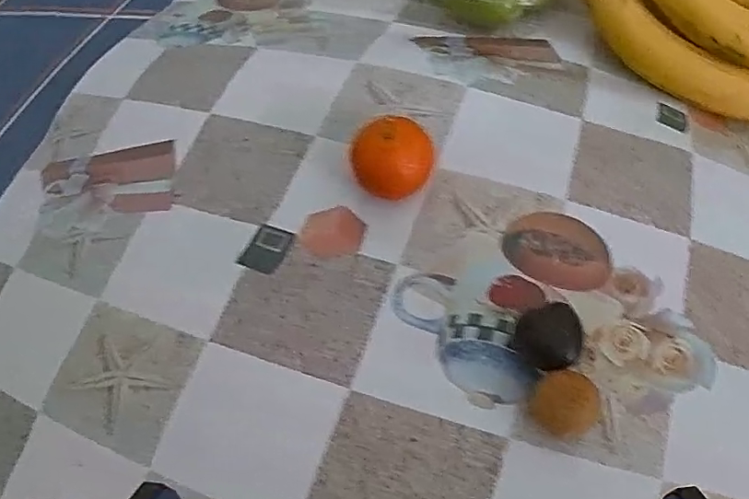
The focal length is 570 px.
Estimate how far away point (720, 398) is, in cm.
22.4
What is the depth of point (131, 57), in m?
0.314
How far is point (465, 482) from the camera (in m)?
0.208
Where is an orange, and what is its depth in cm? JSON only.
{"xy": [392, 156], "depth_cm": 24.4}
